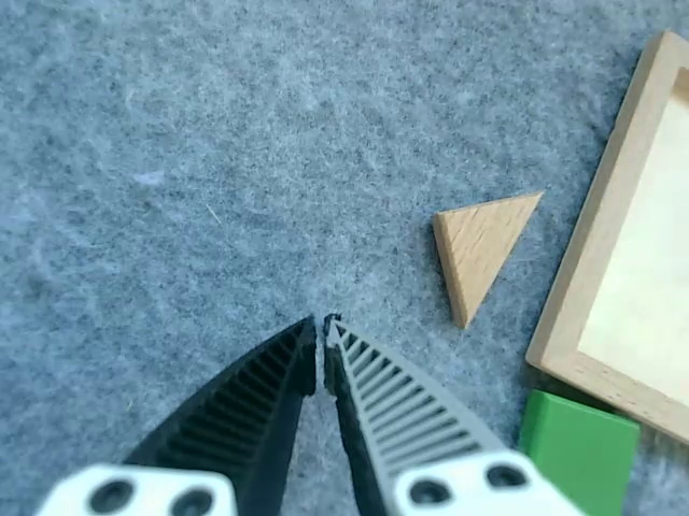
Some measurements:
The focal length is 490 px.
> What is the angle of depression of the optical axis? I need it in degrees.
77 deg
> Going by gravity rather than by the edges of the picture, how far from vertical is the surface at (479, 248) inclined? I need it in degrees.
89 deg
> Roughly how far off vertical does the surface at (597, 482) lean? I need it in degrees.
87 deg
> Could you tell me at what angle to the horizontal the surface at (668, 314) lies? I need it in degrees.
0 deg
